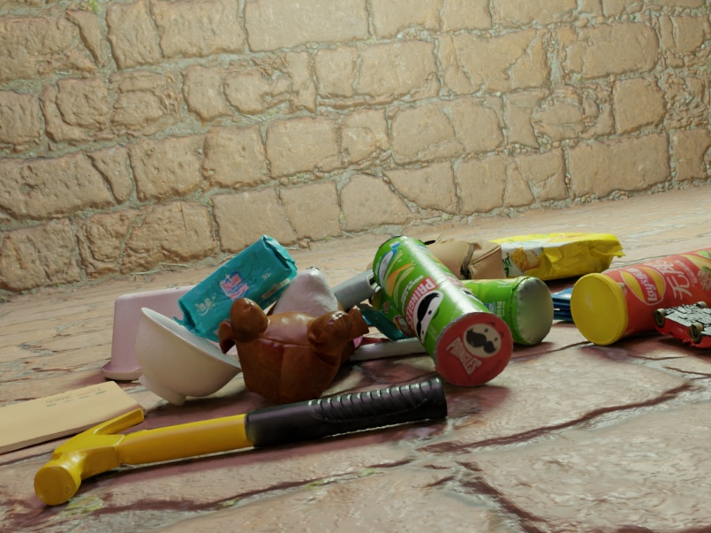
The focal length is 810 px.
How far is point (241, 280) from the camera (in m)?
0.82
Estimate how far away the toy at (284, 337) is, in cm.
80.4
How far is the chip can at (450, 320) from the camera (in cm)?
79.5
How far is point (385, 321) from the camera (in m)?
0.86
